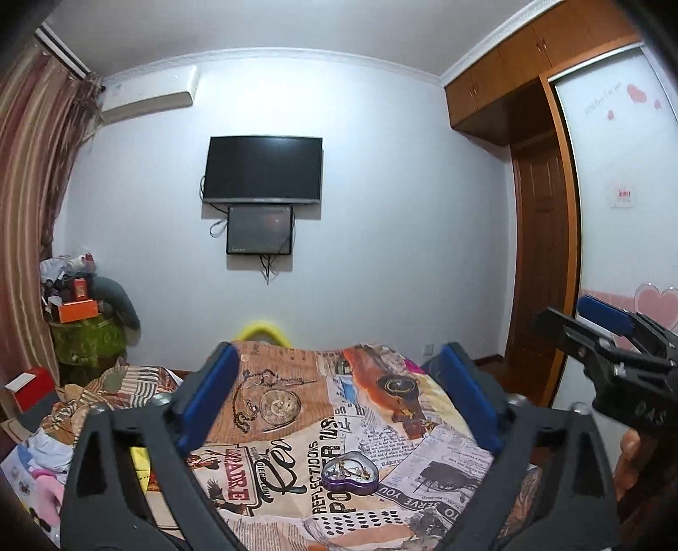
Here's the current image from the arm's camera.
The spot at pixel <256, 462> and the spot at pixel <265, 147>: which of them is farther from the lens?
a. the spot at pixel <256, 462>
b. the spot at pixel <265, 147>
b. the spot at pixel <265, 147>
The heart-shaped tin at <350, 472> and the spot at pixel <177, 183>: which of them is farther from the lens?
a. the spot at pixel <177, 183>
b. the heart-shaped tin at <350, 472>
a. the spot at pixel <177, 183>
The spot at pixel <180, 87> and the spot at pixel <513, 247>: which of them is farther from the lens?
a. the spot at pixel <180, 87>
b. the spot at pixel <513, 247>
b. the spot at pixel <513, 247>
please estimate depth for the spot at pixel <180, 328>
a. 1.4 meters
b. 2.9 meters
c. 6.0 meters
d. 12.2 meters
a. 1.4 meters
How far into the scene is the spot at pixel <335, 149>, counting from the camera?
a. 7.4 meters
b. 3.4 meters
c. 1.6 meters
c. 1.6 meters
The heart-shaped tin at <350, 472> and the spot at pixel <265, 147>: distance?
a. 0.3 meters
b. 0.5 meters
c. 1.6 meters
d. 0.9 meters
c. 1.6 meters
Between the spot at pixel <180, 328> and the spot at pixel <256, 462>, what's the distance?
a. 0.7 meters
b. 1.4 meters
b. 1.4 meters
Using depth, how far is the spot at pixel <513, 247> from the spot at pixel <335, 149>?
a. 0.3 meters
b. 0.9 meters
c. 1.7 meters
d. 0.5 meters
c. 1.7 meters
